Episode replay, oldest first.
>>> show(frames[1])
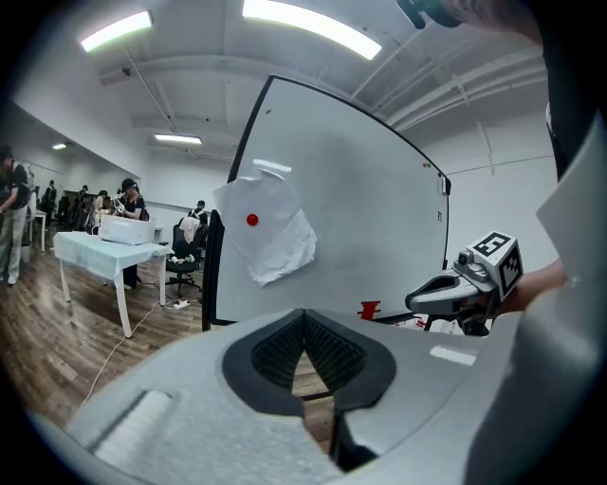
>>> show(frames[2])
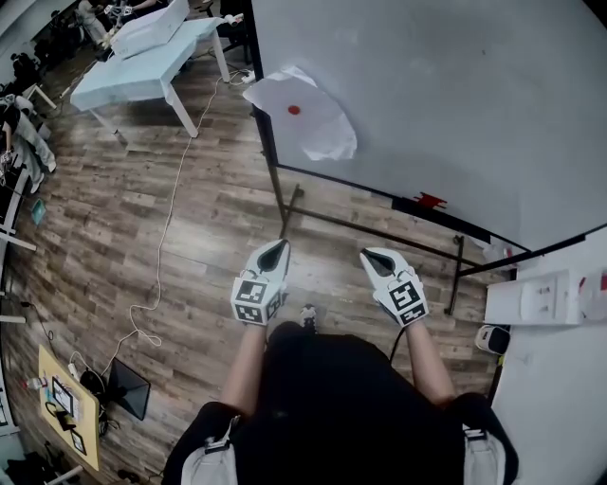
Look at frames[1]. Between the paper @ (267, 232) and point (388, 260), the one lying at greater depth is point (388, 260).
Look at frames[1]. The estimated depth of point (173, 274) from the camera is 2061 mm.
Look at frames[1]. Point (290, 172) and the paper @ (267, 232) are 196 mm apart.
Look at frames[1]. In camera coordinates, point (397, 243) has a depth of 553 mm.
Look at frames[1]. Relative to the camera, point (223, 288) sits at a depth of 367 mm.
